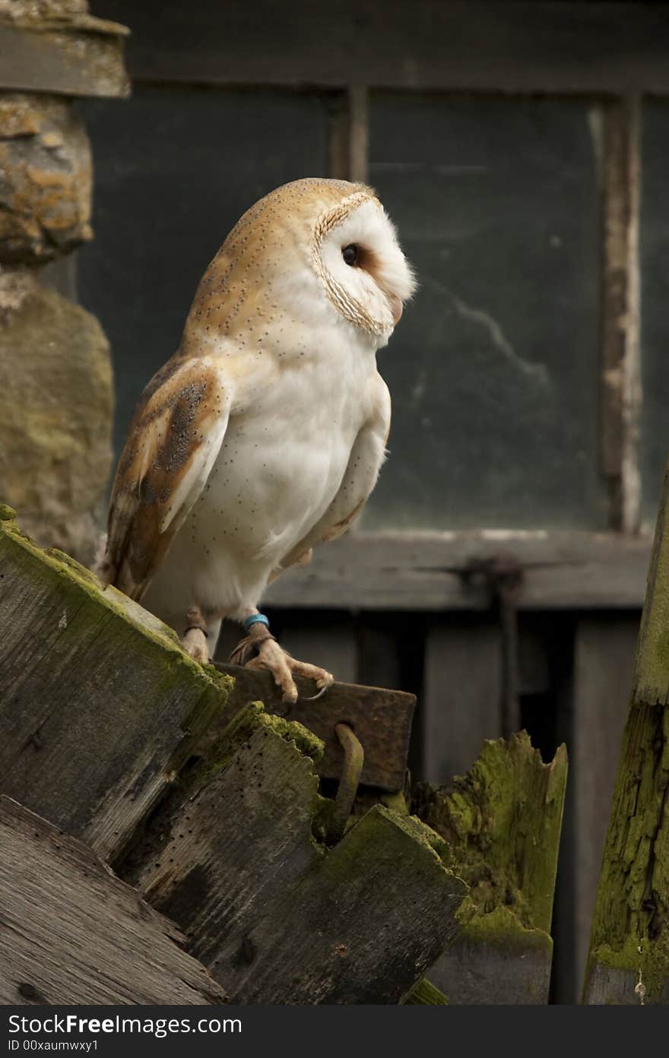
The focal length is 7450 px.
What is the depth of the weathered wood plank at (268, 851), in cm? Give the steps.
Edge pixels: (170, 792), (411, 992)
Real span ≈ 13.8 cm
Apparent span = √((411 - 170)² + (992 - 792)²) = 313 px
Distance from the camera = focal length × real span / apparent span = 7450 × 13.8 / 313 = 328.5 cm
